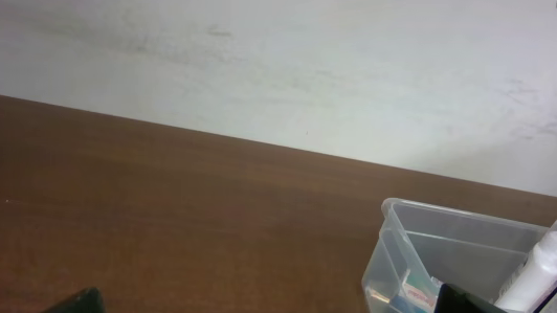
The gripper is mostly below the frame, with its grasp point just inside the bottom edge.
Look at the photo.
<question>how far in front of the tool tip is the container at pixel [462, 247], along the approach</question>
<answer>approximately 218 millimetres</answer>
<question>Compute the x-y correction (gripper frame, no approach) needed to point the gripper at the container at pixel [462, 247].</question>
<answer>197 millimetres to the right, 143 millimetres down</answer>
